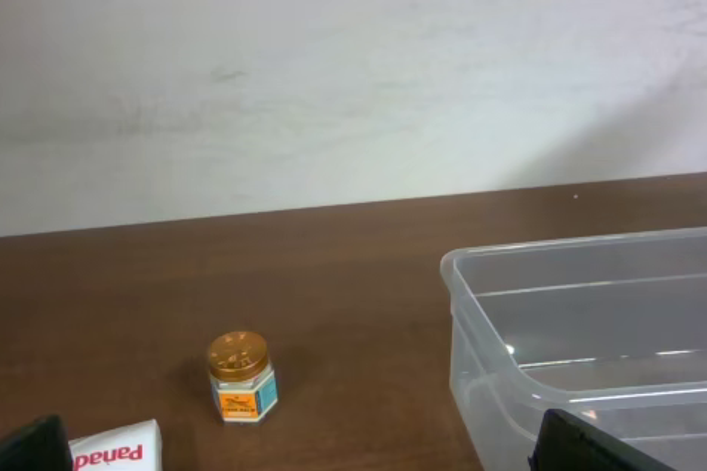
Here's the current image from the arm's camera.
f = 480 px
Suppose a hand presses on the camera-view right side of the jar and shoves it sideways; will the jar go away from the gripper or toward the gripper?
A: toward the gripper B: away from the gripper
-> B
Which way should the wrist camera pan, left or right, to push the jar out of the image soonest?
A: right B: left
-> A
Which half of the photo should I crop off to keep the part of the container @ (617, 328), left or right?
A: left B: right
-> A
